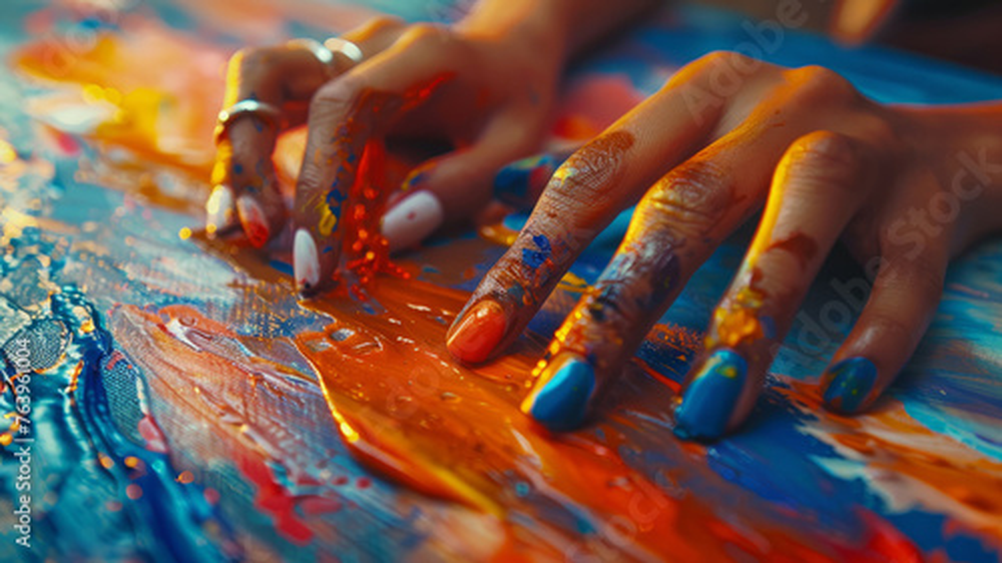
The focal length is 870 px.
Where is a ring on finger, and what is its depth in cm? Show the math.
Pixel: (329, 51)
Edge pixels: (287, 43), (361, 59)
Span in pixels = sqrt((361 - 287)^2 + (59 - 43)^2) = 76 px
True span: about 2.0 cm
Depth = focal length * true span / span in pixels = 870 * 2.0 / 76 = 22.9 cm
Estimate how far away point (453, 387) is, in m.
0.155
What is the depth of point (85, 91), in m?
0.275
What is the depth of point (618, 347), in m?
0.150
